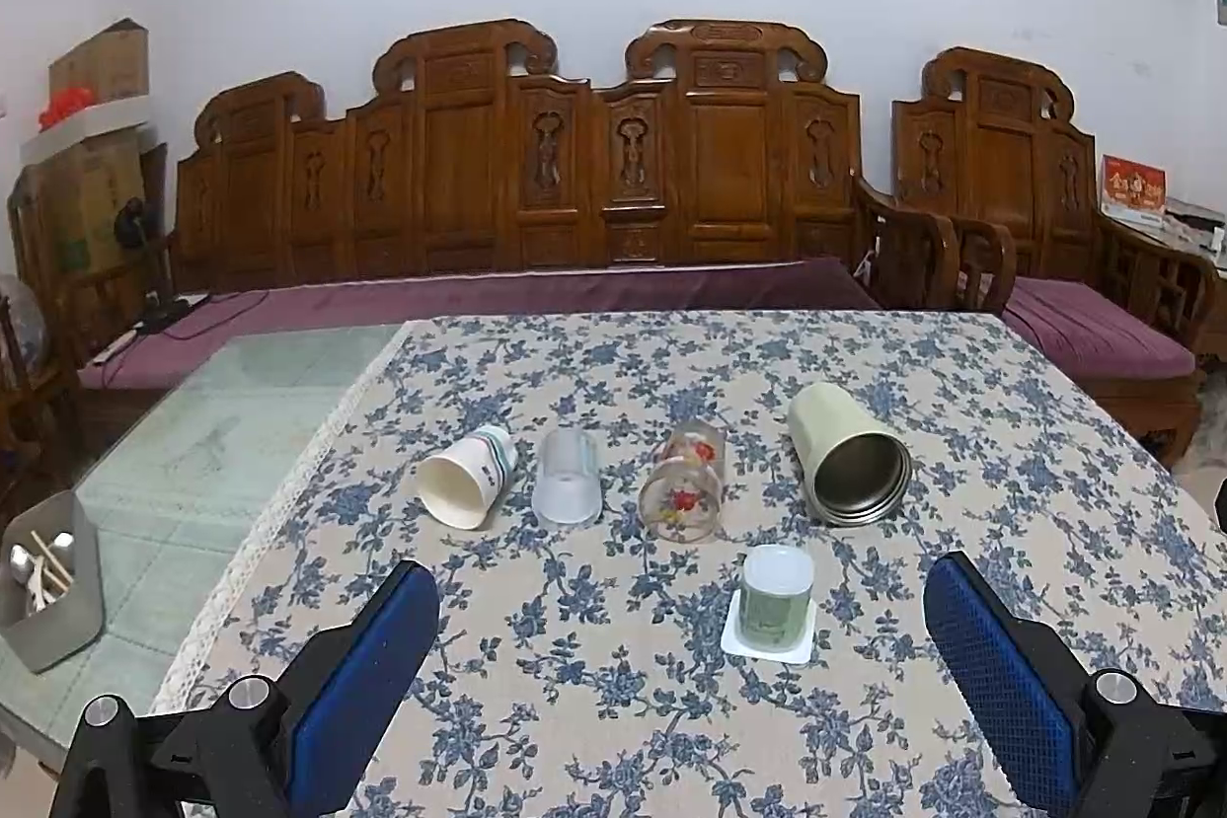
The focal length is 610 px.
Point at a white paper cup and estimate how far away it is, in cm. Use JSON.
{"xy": [462, 480], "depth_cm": 47.7}
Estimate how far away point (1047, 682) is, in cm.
6.9
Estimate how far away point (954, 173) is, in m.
1.496
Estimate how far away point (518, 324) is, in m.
0.888
